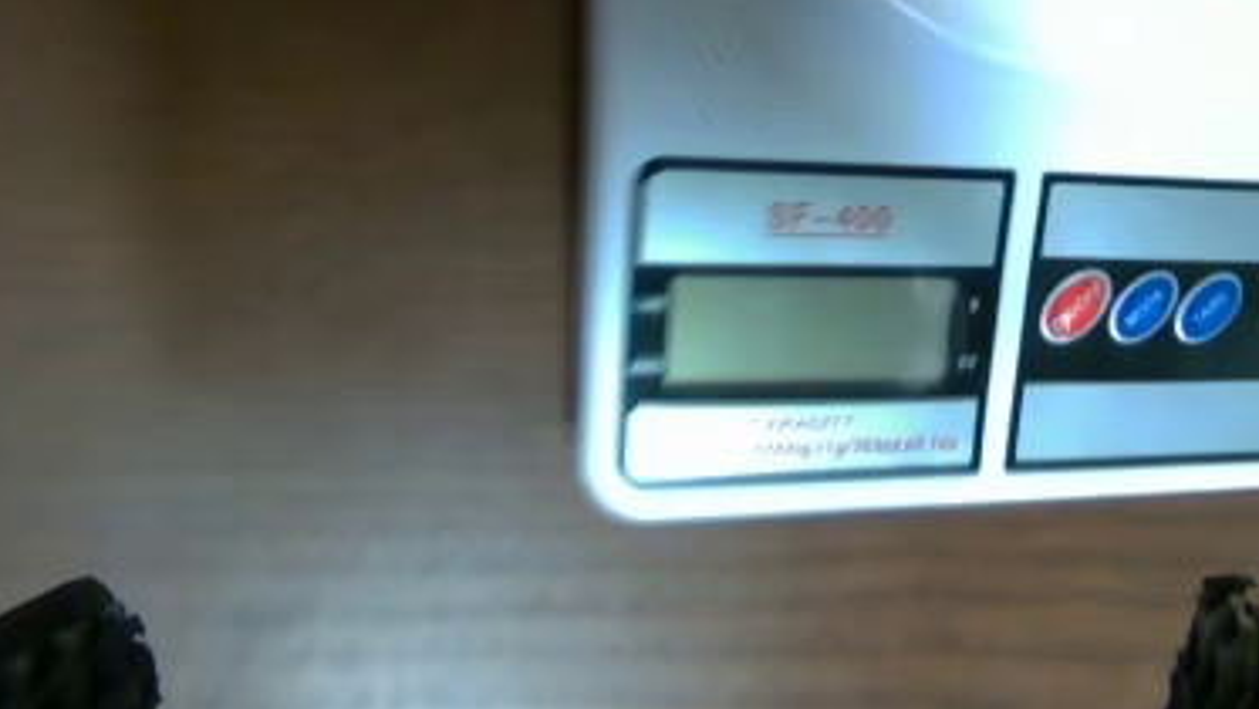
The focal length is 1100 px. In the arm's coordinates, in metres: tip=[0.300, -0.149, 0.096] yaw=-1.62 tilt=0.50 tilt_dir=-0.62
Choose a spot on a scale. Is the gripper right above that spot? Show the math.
Scale: pixel (977, 156)
Where the gripper would land: (502, 444)
Offset right in the image ≈ 0.078 m
Offset up in the image ≈ 0.051 m
Image right, in the arm's axes = (cos(yaw), sin(yaw)) = (cos(-1.62), sin(-1.62)) = (-0.049, -0.999)
Image up, in the arm's axes = (-sin(yaw), cos(yaw)) = (0.999, -0.049)
Move = offset right · image right + offset up · image up = 0.078 · (-0.049, -0.999) + 0.051 · (0.999, -0.049) = (0.047, -0.080) m
New position = tip + move = (0.300, -0.149) + (0.047, -0.080) = (0.347, -0.229) m
Distance to move = √(0.047² + (-0.080)²) = 0.093 m
Lined up (within 0.02 m)? 0.093 ≥ 0.02, so no
